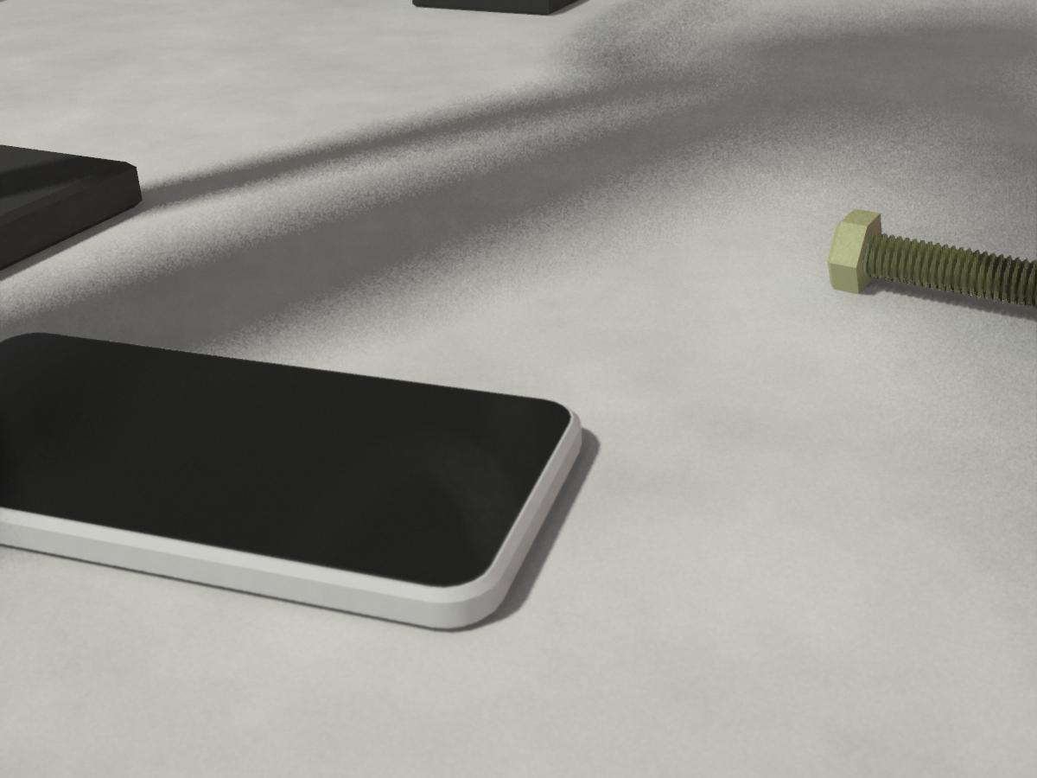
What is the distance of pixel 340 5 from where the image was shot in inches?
26.46

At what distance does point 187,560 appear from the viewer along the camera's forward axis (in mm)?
202

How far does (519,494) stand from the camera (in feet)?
0.700

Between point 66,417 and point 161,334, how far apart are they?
56mm

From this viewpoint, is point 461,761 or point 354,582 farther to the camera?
point 354,582

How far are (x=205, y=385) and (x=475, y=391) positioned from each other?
0.058 meters

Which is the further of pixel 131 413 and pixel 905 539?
pixel 131 413

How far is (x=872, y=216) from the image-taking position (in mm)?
303

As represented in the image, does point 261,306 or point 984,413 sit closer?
point 984,413

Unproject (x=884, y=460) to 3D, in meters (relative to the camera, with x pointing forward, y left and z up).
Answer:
(0.236, -0.073, -0.014)

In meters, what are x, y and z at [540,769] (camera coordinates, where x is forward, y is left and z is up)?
(0.167, -0.003, -0.054)

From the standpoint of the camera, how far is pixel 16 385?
0.255 m

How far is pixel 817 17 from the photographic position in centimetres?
61.2

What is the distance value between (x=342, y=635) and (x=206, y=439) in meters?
0.060

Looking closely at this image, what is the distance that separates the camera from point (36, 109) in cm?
48.8

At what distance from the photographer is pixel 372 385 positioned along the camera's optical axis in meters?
0.251

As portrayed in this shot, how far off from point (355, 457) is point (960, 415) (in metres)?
0.128
